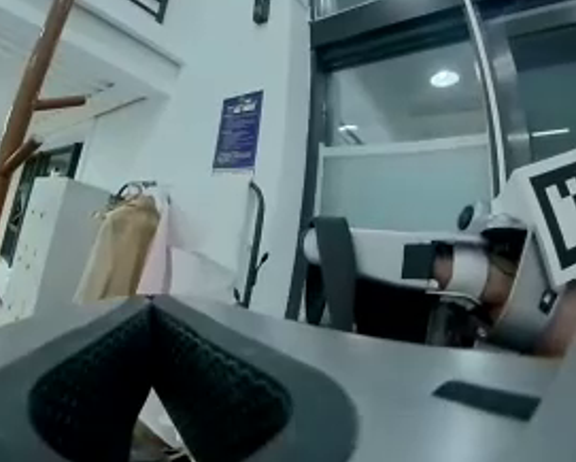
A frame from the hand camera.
Comparing pixel 107,54 and pixel 30,267, the smaller distance from the camera belongs to pixel 107,54.
Between pixel 398,13 and pixel 156,260, the nearer to the camera turns out to be pixel 156,260.
Pixel 373,45 is at a depth of 6.0 feet.
